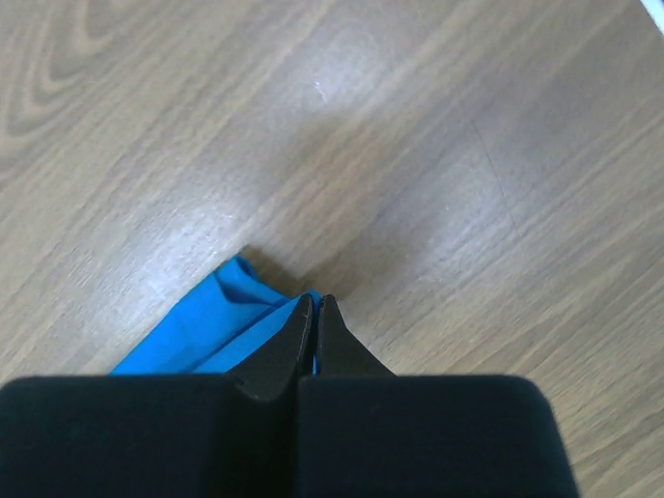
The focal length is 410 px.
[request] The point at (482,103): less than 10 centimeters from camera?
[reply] nope
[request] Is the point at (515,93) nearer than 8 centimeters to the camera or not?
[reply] nope
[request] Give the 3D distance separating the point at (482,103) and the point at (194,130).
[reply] 11.0 centimeters
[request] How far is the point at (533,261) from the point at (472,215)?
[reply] 3.4 centimeters
